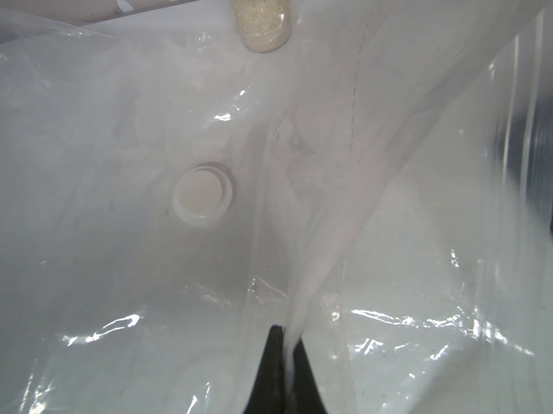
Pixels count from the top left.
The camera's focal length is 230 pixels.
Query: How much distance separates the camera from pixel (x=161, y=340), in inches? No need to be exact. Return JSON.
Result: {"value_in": 8}
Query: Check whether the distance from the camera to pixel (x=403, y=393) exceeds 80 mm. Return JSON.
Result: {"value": true}
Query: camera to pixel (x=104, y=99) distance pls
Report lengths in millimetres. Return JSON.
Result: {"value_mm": 279}
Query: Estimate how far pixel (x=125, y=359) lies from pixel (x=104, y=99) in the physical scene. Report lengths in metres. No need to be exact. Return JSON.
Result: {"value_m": 0.26}
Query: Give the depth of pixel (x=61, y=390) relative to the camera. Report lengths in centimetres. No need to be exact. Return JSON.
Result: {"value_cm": 20}
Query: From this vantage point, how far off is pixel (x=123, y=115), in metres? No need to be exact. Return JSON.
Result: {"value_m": 0.27}
